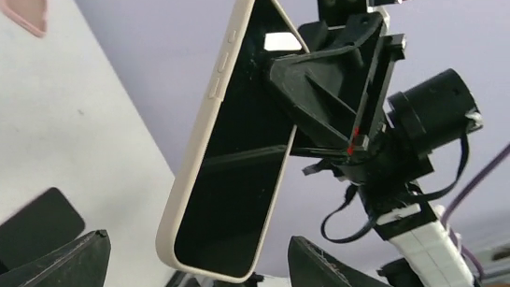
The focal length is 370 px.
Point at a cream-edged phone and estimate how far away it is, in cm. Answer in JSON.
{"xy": [212, 230], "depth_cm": 18.2}
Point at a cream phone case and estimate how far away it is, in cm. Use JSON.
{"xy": [180, 191], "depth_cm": 16.6}
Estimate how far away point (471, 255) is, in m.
0.447
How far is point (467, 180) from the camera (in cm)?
75.0
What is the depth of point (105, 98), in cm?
68.2
